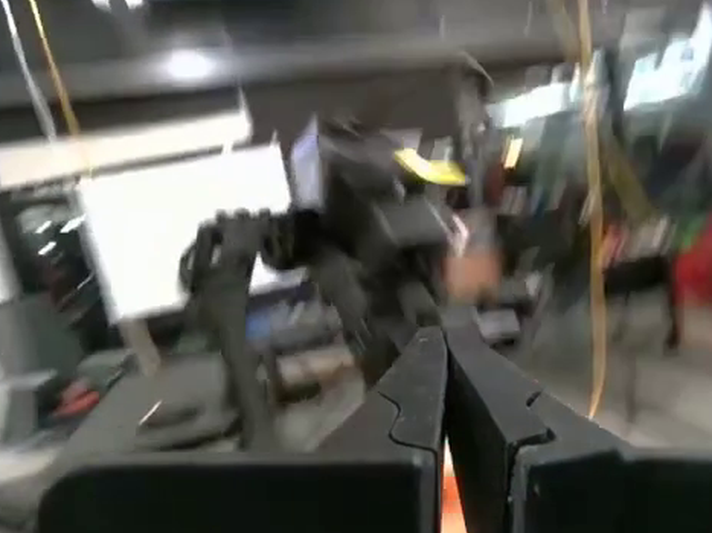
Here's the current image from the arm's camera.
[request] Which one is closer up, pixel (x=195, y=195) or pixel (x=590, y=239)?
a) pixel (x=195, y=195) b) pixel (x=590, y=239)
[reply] b
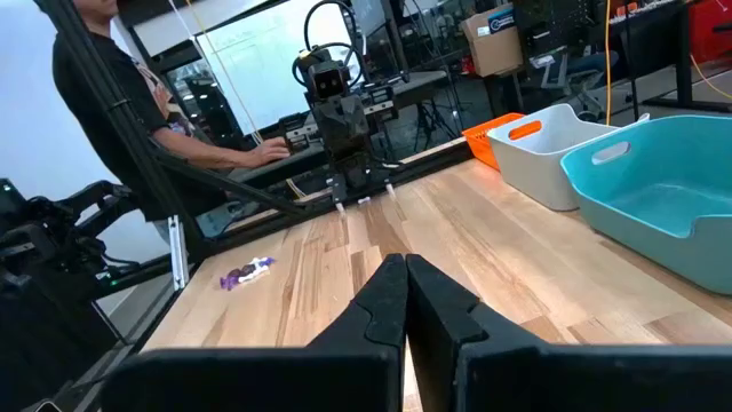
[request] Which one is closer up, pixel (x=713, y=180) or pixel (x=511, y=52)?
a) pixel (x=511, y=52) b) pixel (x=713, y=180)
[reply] b
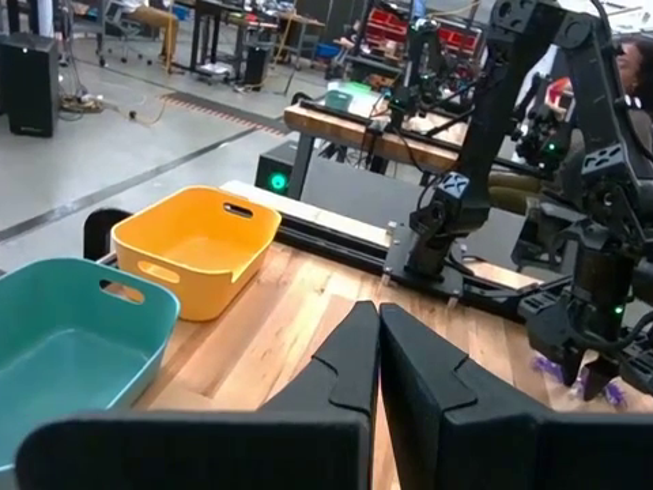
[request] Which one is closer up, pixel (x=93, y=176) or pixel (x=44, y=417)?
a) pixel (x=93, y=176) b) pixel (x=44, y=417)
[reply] b
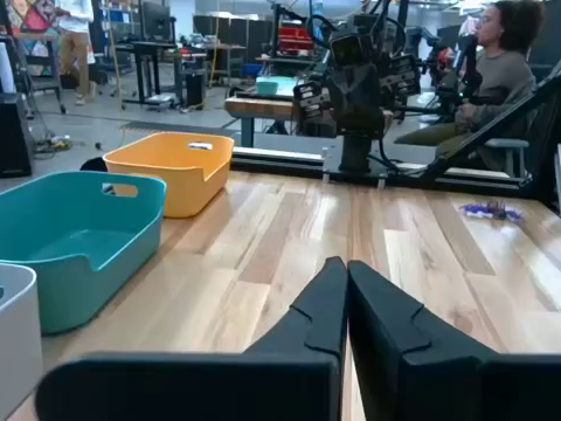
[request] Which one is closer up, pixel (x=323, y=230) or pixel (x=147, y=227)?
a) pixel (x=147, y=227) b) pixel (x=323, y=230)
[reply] a
